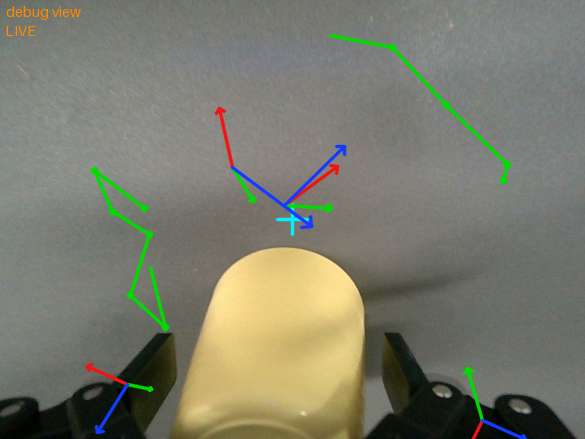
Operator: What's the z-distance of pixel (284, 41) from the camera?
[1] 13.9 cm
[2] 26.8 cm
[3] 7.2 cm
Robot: [1]
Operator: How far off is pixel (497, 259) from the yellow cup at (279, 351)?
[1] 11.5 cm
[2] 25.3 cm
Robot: [1]
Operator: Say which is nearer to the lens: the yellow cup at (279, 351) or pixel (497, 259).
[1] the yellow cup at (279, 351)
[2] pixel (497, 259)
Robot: [1]
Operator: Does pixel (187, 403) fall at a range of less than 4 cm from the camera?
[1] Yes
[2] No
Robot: [2]
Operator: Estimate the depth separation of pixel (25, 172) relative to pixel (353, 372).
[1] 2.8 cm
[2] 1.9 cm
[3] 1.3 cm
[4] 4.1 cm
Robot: [4]
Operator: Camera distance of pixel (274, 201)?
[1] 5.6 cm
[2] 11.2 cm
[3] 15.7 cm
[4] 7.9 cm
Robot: [3]
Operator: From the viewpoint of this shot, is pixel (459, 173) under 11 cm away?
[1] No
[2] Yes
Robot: [1]
